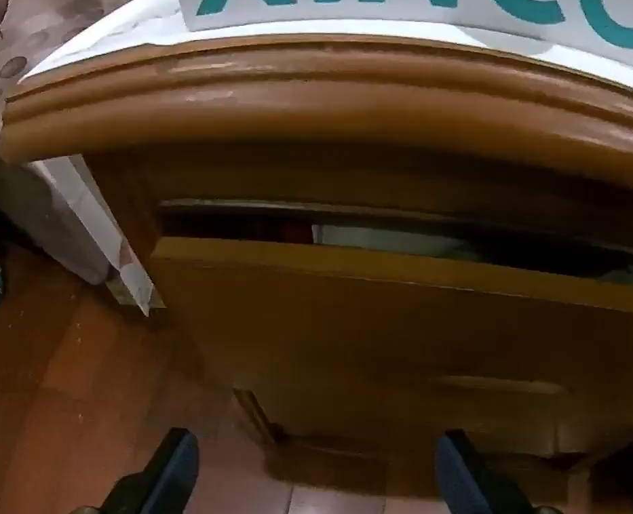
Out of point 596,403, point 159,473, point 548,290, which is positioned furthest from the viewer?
point 596,403

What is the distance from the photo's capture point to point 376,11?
0.12 metres

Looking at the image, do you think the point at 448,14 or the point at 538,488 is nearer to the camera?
the point at 448,14

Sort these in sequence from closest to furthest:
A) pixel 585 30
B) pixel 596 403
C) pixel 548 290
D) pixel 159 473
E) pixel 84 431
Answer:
pixel 159 473, pixel 585 30, pixel 548 290, pixel 596 403, pixel 84 431

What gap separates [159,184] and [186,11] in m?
0.09

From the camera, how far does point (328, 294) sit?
7.87 inches

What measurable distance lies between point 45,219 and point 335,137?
25.55 inches

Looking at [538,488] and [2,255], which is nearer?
[538,488]

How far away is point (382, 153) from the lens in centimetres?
15.5

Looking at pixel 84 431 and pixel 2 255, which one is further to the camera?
pixel 2 255

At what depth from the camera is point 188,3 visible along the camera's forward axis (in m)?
0.12

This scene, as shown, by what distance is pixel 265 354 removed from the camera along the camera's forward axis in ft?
0.89

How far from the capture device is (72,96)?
0.13 meters

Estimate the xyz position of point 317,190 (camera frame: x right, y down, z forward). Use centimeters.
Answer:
(0.1, -2.9, 17.9)

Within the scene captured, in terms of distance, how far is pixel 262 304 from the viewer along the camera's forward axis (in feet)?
0.72

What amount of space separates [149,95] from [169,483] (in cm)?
11.5

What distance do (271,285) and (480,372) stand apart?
0.14 m

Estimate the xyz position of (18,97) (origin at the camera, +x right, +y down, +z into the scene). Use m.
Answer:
(-0.124, -0.073, 0.133)

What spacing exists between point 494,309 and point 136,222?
0.19 m

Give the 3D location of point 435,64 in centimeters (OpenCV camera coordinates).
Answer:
(3.3, -5.5, 10.4)

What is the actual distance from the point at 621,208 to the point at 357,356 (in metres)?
0.17

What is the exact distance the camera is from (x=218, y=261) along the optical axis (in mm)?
196

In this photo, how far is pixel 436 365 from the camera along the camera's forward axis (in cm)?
24.0
